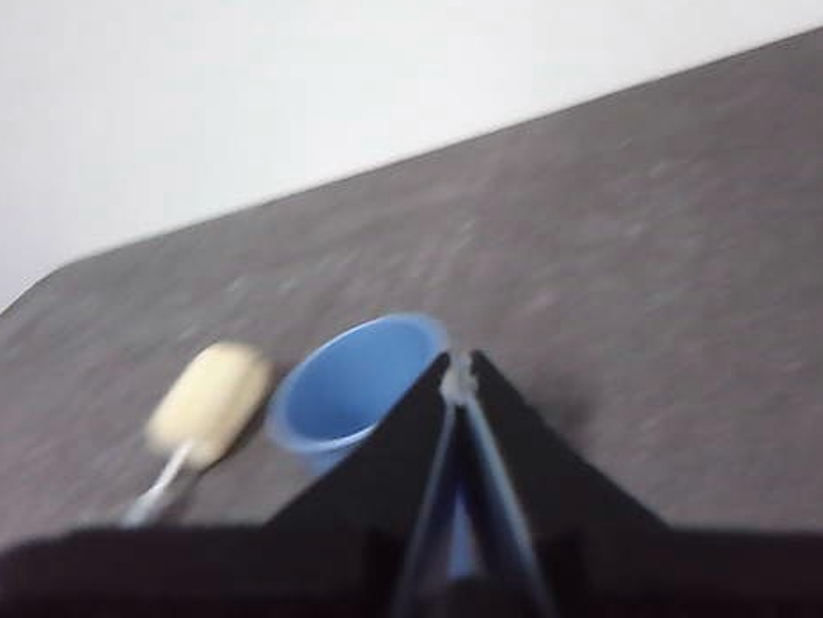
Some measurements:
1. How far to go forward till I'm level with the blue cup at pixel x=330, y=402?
Depth-wise, along the approach, the blue cup at pixel x=330, y=402 lies in front of the fingers by 20.8 centimeters.
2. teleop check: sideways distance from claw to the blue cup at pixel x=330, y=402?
For the fingers to line up with the blue cup at pixel x=330, y=402, the hand should shift 6.1 centimeters to the left.
